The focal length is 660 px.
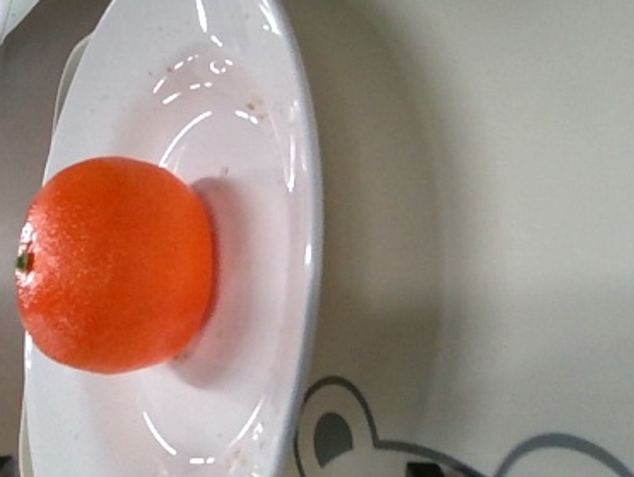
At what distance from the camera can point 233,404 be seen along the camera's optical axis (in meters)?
0.210

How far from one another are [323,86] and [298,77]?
0.044 metres

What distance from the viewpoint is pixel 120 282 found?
0.632 feet

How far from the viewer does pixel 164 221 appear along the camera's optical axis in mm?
201

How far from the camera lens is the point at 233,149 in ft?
0.743

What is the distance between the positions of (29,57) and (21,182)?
0.340 feet

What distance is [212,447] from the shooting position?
215 mm

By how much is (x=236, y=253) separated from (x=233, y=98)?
0.178 feet

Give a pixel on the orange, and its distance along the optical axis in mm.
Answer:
[118,264], 193 mm

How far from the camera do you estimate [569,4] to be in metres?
0.133

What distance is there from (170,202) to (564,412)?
0.130 meters

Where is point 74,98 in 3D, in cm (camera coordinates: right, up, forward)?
(-11.2, 6.4, 29.5)

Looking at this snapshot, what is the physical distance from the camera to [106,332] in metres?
0.196

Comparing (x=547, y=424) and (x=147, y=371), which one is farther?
(x=147, y=371)

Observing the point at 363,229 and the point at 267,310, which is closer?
the point at 363,229

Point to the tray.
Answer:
[566,164]

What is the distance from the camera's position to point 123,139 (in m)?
0.279

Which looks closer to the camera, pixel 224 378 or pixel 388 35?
pixel 388 35

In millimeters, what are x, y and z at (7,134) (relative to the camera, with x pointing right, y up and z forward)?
(-257, 87, 529)
